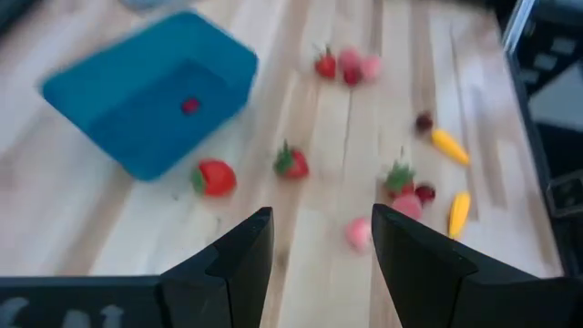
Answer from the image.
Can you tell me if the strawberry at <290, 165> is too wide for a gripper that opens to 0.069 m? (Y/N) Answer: N
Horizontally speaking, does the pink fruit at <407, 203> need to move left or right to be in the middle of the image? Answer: Left
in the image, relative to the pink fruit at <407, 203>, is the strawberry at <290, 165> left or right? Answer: Left
